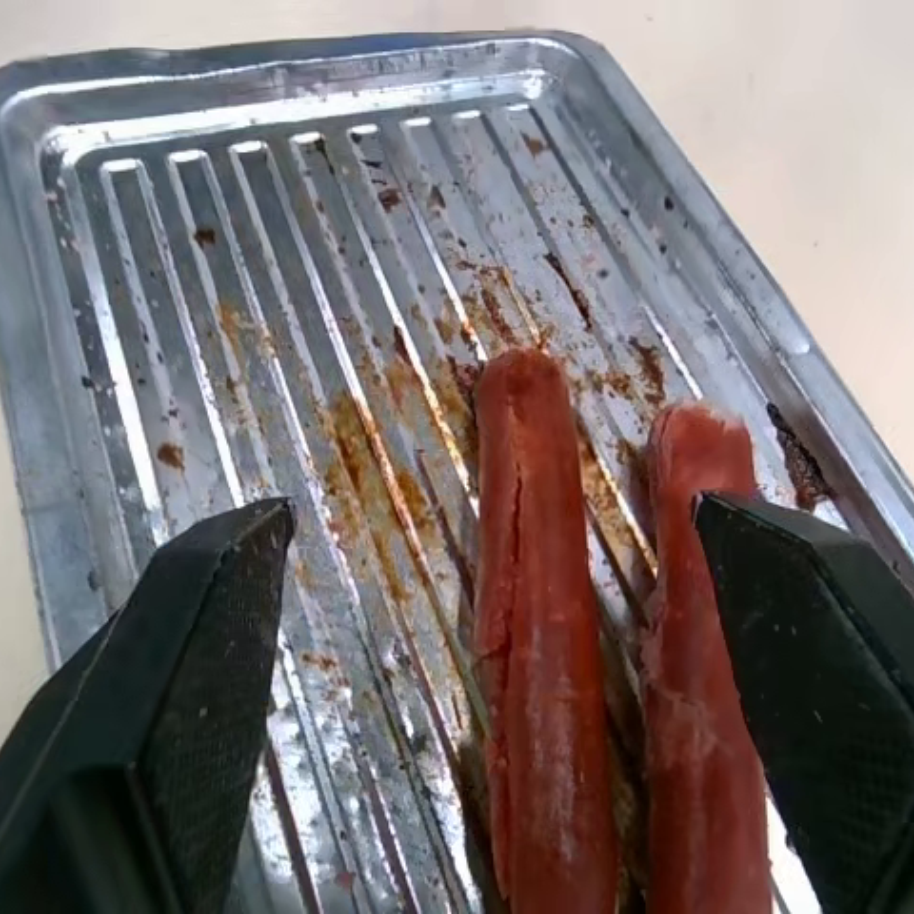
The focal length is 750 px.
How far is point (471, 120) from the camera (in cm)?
16.3
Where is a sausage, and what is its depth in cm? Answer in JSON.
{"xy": [536, 604], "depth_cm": 11.1}
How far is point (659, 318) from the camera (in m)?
0.147
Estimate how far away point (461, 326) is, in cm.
14.1
